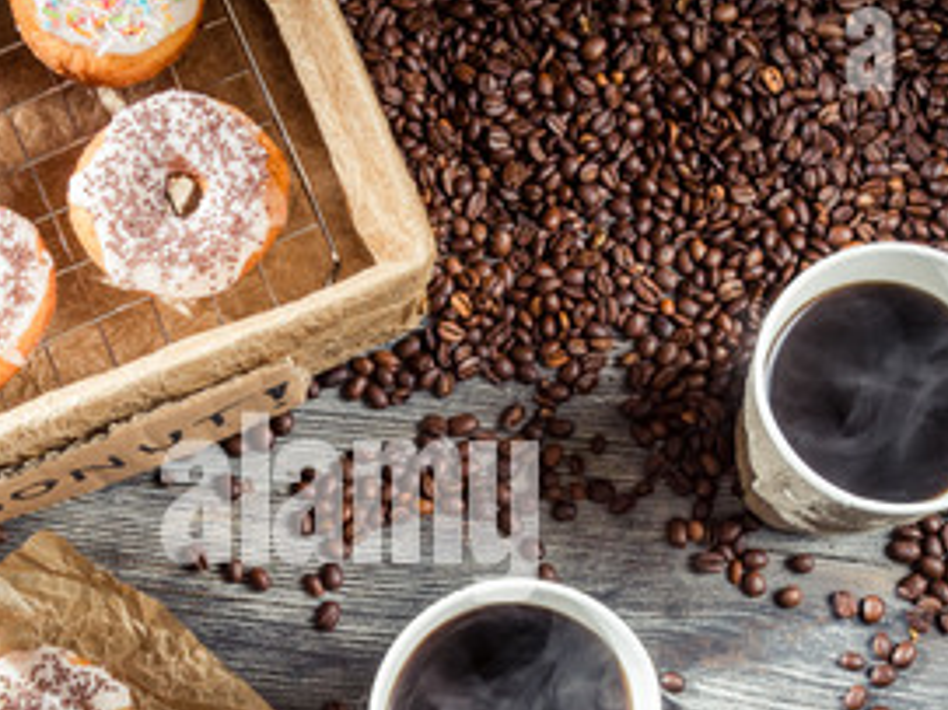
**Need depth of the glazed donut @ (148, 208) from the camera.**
about 0.625m

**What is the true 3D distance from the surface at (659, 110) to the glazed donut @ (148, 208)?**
about 0.192m

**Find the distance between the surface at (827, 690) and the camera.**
about 0.679m

